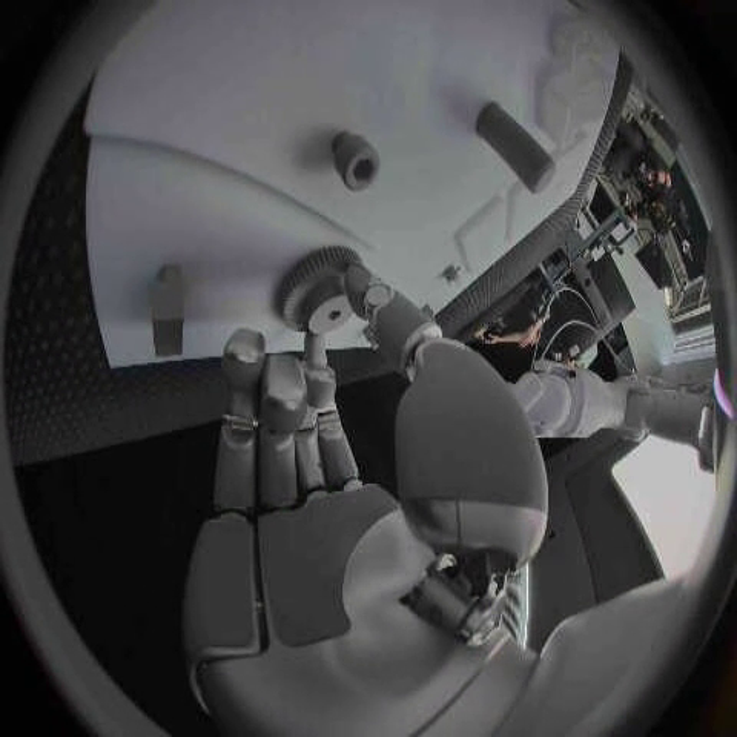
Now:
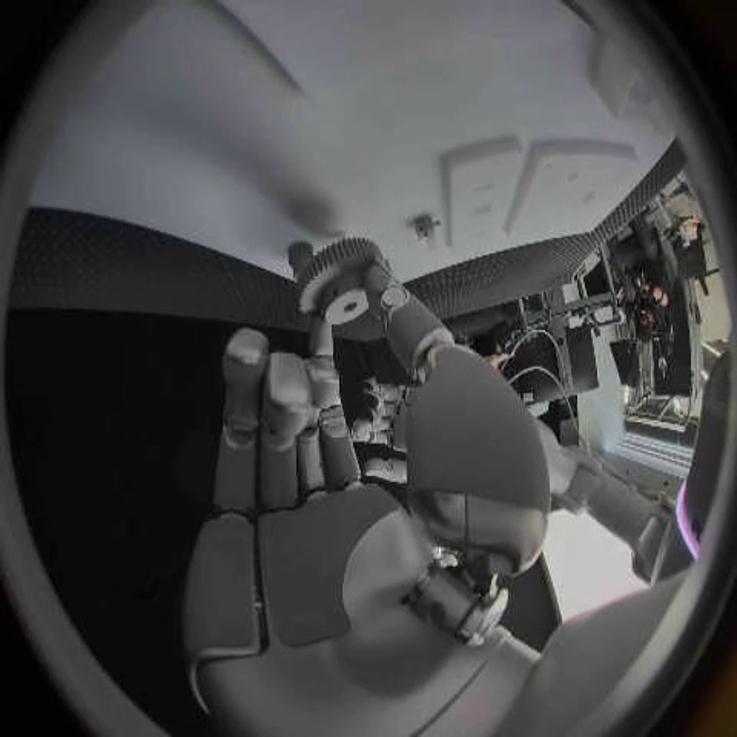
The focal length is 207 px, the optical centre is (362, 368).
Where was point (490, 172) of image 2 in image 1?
[486, 223]
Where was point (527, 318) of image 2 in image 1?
[551, 275]
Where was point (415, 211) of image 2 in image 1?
[441, 267]
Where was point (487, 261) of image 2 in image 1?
[499, 263]
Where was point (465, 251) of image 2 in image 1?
[481, 267]
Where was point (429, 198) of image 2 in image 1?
[448, 256]
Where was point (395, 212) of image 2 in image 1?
[430, 276]
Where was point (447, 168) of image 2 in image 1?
[459, 238]
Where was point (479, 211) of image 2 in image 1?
[485, 244]
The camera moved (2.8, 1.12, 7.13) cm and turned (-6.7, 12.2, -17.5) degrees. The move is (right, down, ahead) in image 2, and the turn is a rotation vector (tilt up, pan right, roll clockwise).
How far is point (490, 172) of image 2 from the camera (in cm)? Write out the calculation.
Match in image 1: (486, 223)
Lens distortion: too large to triangulate
Depth ≈ 9.9 cm
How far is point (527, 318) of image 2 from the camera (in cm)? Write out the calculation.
Match in image 1: (551, 275)
Lens distortion: too large to triangulate
Depth ≈ 97.9 cm
